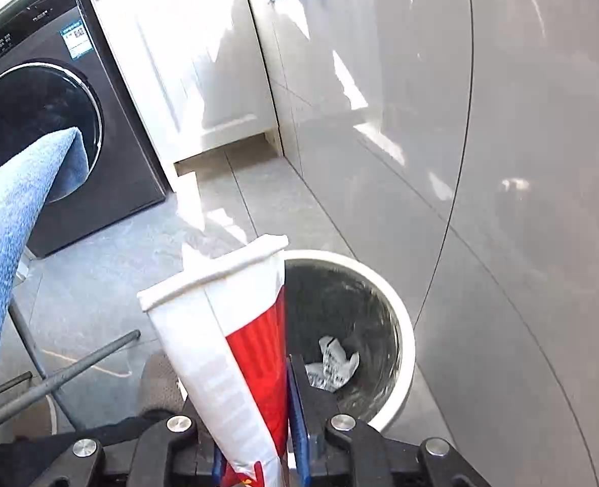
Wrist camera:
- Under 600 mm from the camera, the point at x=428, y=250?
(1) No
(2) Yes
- (2)
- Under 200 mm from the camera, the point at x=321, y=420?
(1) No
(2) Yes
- (2)
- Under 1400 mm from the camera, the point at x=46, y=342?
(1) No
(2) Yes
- (2)
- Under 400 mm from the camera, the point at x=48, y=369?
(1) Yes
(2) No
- (2)
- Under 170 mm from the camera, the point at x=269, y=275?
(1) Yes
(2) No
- (1)
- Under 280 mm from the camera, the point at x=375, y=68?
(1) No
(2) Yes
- (1)
